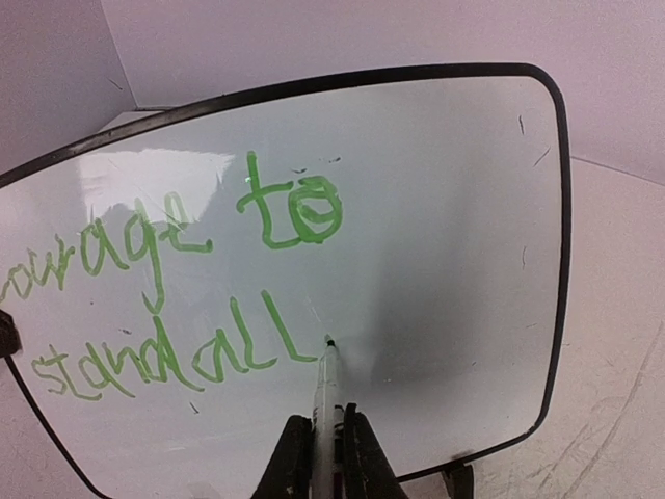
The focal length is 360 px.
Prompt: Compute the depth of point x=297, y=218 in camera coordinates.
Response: 12.7 centimeters

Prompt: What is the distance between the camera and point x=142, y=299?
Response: 13.1 centimeters

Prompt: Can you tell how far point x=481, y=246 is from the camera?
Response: 13.5 centimeters

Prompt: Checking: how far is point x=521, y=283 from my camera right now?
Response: 14.1 centimeters

